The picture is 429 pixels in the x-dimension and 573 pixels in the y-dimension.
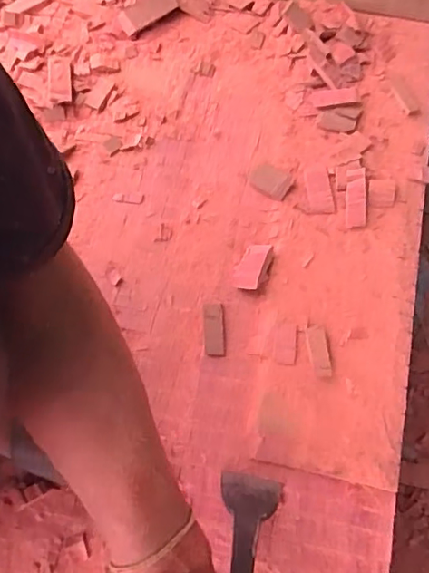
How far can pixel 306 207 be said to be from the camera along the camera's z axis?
1.880ft

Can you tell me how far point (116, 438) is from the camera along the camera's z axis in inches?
11.94

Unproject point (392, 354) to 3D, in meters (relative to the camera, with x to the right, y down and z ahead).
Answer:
(0.165, 0.063, 0.513)

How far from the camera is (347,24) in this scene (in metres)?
0.661

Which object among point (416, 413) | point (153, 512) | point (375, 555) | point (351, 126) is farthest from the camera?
point (416, 413)

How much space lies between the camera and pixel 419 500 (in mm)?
1366

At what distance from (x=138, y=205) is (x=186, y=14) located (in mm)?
277

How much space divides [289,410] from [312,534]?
10.1 centimetres

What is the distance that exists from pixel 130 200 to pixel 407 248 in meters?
0.293

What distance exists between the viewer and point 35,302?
0.936 feet

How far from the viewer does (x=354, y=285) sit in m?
0.539

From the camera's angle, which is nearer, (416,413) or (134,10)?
(134,10)

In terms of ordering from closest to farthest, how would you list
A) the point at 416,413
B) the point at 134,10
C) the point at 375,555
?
the point at 375,555 < the point at 134,10 < the point at 416,413

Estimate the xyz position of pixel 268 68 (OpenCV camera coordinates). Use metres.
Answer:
(0.065, -0.262, 0.653)

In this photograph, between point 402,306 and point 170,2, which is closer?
point 402,306

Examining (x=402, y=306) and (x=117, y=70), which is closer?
(x=402, y=306)

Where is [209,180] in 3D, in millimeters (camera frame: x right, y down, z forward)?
(-5, -116, 598)

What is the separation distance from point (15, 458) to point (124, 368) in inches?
8.32

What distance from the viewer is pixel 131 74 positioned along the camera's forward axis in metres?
0.653

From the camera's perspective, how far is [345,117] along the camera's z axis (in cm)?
61.4

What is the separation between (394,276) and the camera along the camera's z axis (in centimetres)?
54.1

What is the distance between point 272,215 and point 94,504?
359 mm

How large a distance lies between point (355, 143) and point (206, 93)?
18.7cm
